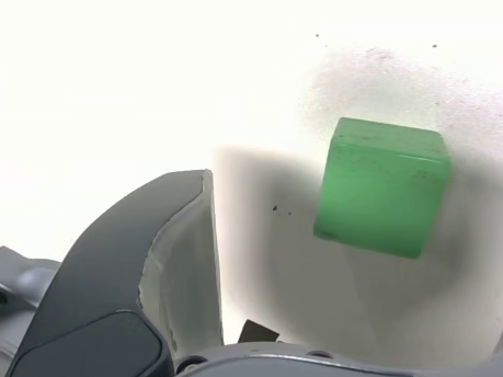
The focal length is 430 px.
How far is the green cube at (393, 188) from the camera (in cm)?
14.5
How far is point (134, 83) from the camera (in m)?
0.211
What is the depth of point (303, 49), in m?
0.178
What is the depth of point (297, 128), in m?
0.192
